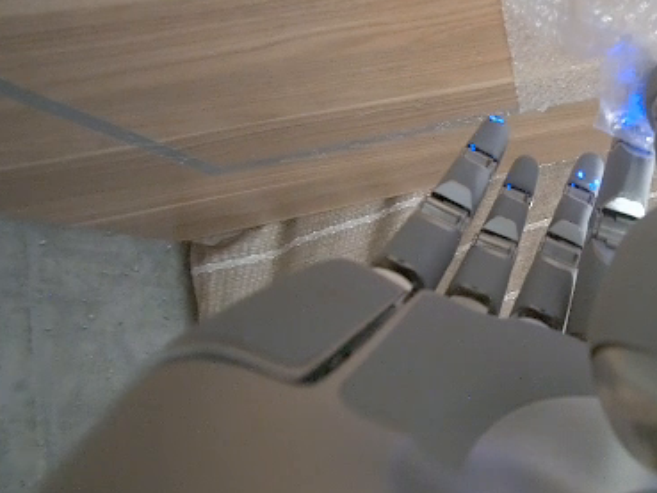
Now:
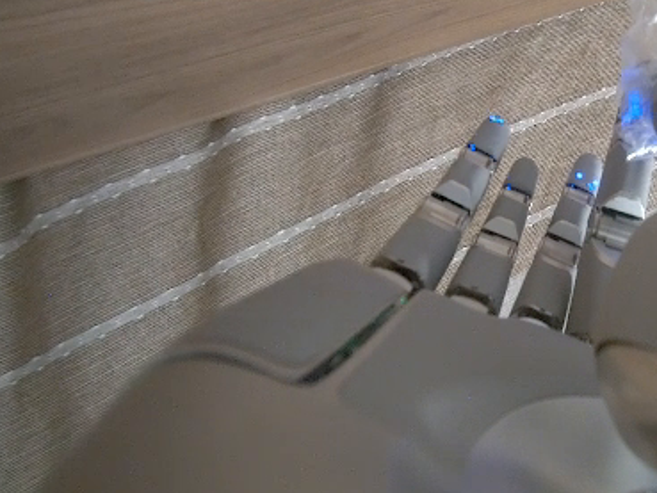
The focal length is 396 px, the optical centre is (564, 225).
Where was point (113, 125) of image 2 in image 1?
[347, 197]
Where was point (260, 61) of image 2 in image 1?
[424, 173]
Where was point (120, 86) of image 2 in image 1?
[363, 181]
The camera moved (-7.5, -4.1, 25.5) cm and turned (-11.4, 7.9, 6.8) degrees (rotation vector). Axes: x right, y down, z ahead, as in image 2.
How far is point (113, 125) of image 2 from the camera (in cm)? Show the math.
Same point in image 1: (347, 197)
Lens distortion: small, but non-square pixels can throw off triangulation
Depth by eye ≈ 34.1 cm
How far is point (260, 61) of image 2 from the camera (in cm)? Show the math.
Same point in image 1: (424, 173)
Lens distortion: small, but non-square pixels can throw off triangulation
Depth by eye ≈ 33.7 cm
